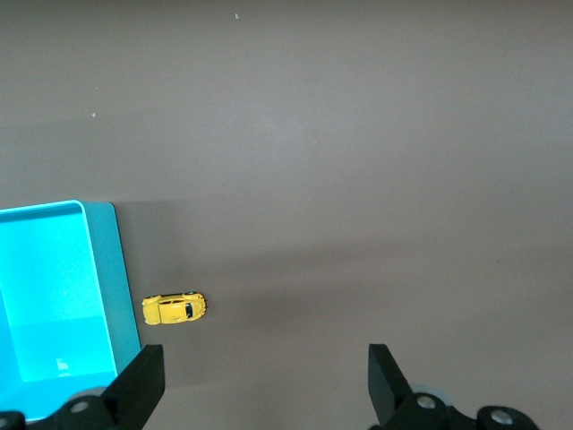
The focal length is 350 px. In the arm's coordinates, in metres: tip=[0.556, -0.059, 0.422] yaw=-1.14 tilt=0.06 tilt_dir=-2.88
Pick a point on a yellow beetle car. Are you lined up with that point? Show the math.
Yellow beetle car: at (188, 306)
Where the gripper would land: (285, 219)
Error right in the image ≈ -0.164 m
Error up in the image ≈ -0.139 m
Image right, in the arm's axes = (cos(yaw), sin(yaw)) = (cos(-1.14), sin(-1.14)) = (0.418, -0.909)
Image up, in the arm's axes = (-sin(yaw), cos(yaw)) = (0.909, 0.418)
Move = error right × image right + error up × image up = -0.164 × (0.418, -0.909) + (-0.139) × (0.909, 0.418) = (-0.195, 0.091) m
Goal = tip + move = (0.556, -0.059) + (-0.195, 0.091) = (0.361, 0.032) m
Length of the move = √((-0.195)² + 0.091²) = 0.215 m
Lined up (within 0.02 m)? 0.215 ≥ 0.02, so no
